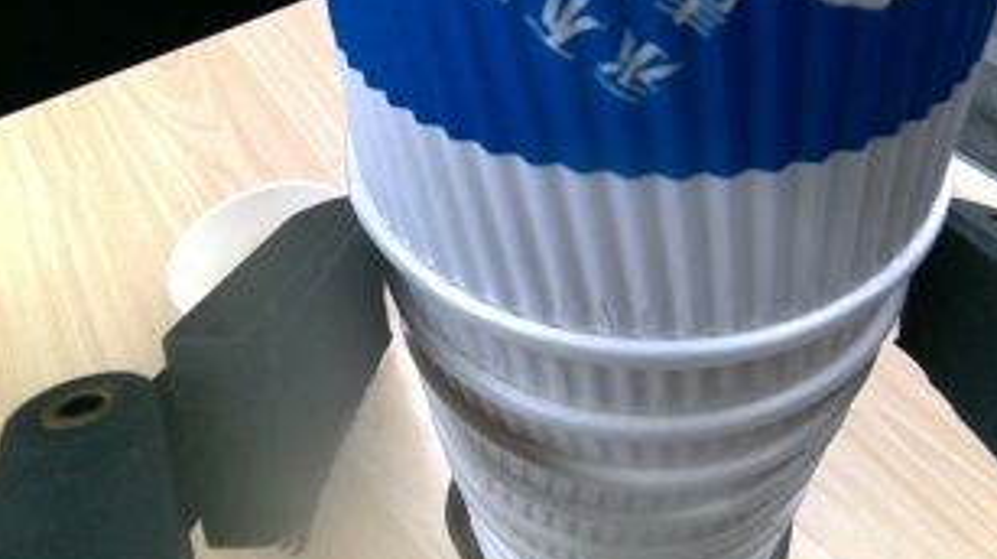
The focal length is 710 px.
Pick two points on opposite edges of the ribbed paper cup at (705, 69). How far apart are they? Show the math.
Real span ~ 5.1 cm
Edge pixels: (349, 69), (969, 69)
Span in pixels = 969 - 349 = 620 px
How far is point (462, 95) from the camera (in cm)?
5.3
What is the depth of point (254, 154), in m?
0.454
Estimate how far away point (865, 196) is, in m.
0.058
